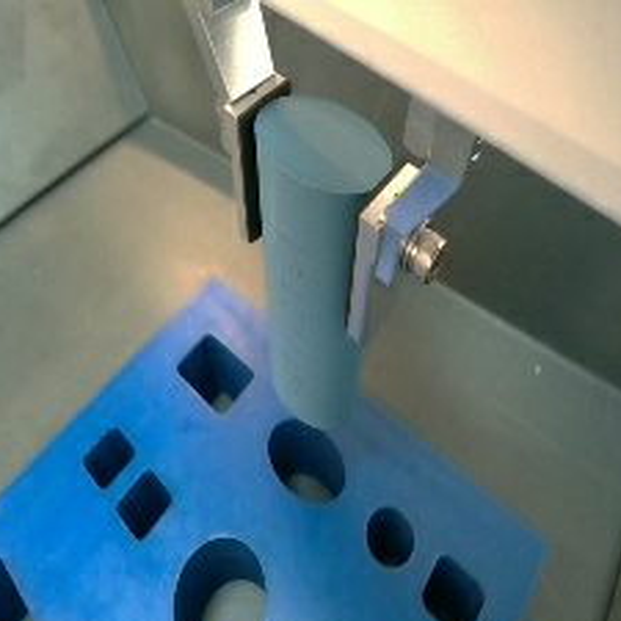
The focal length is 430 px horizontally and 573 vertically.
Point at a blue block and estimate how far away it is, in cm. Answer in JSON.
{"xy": [398, 580], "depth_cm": 19.5}
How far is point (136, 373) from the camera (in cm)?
26.3
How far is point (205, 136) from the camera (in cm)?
46.2
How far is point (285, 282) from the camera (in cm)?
13.8
